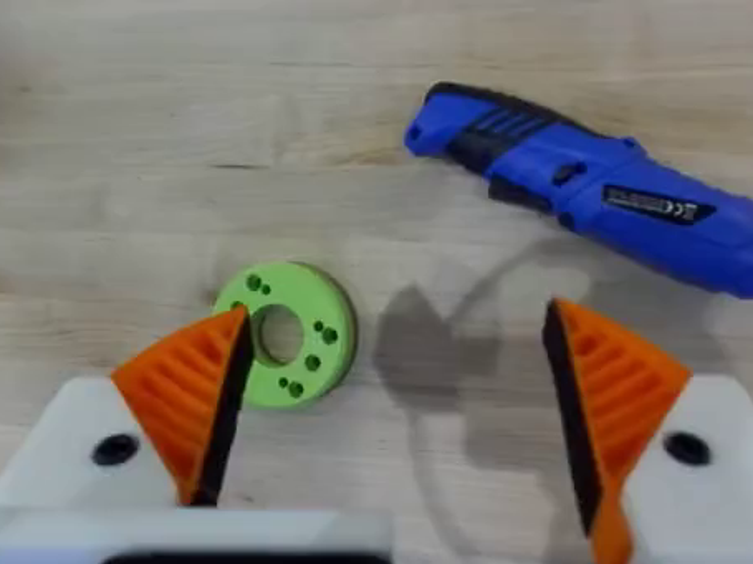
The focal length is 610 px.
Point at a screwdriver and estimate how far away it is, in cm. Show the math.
Position in the image: (599, 189)
Endpoints: (597, 241), (639, 146)
Span in pixels = sqrt((639 - 597)^2 + (241 - 146)^2) = 104 px
True span ≈ 5.0 cm
Distance from the camera = focal length * true span / span in pixels = 610 * 5.0 / 104 = 29.3 cm
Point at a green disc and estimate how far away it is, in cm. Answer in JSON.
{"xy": [287, 336], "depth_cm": 37.9}
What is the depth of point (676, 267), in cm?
29.6
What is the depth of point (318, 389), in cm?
35.3
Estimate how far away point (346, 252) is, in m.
0.37
